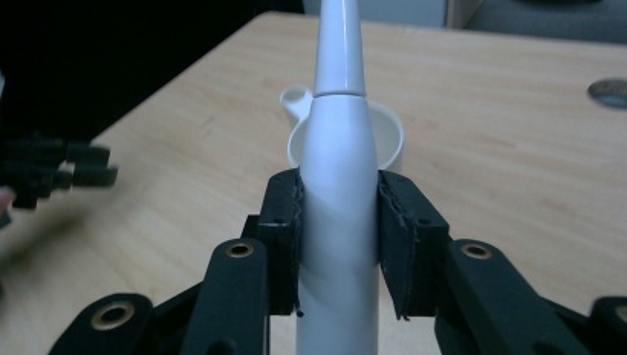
What depth does the camera see the surface at (5, 138) at, in m? Digits only.
=> 0.305
I need to know if the surface at (124, 276) is closer than 0.5m to the camera. Write 1 for yes and 0 for no.
=> 1
distance camera the surface at (83, 251)
Use m. Digits only.
=> 0.334
By what amount is the surface at (427, 19) deeper than the surface at (262, 234), in m? Digits only.
=> 1.325
How much distance separates the camera from the surface at (214, 25), in m? Digits only.
=> 1.359
Based on this photo, what's the distance between the surface at (5, 138) and the surface at (262, 234), in m? Digits only.
=> 0.365
